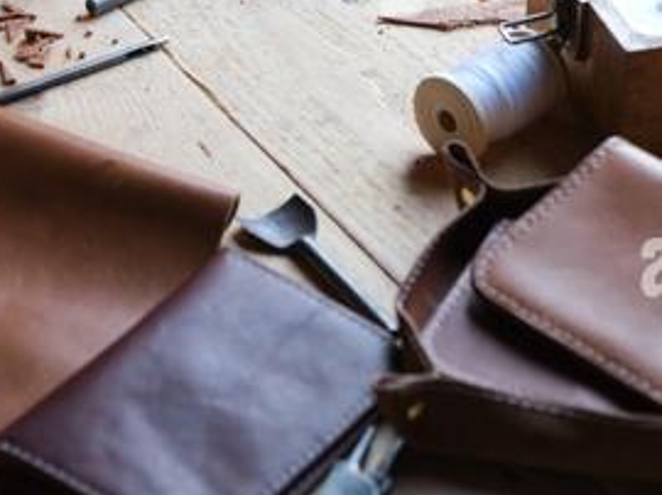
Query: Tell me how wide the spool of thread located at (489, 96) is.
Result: approx. 0.04m
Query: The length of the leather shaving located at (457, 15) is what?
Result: approx. 0.07m
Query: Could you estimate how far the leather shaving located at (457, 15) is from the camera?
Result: approx. 1.43m
